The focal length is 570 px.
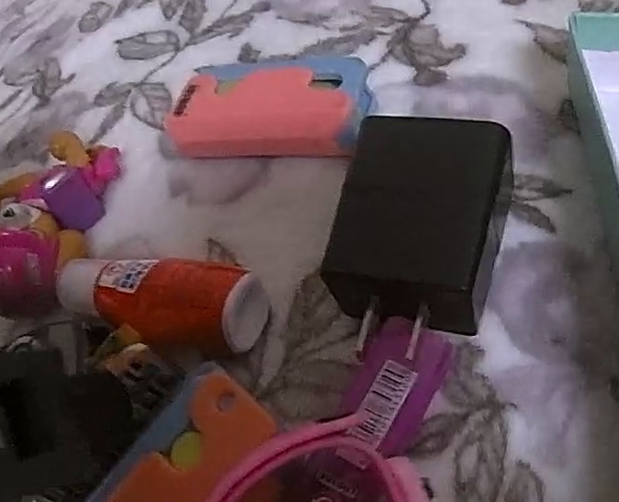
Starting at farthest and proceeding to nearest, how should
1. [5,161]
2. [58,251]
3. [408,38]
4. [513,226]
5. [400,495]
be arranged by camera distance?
[5,161] > [408,38] > [58,251] > [513,226] > [400,495]

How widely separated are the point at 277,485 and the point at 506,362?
0.213ft

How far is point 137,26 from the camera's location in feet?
0.998

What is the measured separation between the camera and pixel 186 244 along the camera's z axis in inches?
7.46

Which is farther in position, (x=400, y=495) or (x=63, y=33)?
(x=63, y=33)

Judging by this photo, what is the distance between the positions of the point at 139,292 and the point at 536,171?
12.4cm

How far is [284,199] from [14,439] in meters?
0.135

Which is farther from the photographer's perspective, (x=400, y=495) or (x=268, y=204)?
(x=268, y=204)

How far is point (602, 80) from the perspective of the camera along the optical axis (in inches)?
6.83

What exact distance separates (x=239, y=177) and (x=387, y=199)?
7.5 centimetres

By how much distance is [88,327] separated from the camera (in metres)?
0.171

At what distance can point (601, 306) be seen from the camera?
0.136 meters

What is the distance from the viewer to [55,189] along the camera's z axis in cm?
19.5

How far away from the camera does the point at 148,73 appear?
0.265 meters

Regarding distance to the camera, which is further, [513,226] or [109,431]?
[513,226]

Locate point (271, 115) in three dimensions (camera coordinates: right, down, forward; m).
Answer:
(-0.013, -0.046, 0.185)

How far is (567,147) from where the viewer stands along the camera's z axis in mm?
168

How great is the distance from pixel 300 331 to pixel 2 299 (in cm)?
10.4

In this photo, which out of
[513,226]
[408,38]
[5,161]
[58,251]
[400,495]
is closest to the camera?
[400,495]

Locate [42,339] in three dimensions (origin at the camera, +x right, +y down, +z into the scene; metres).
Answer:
(-0.080, 0.022, 0.154)

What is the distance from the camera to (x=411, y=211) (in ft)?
0.447

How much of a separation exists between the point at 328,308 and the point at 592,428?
0.079m

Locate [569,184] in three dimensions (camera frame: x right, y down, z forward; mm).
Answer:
(78, -24, 160)
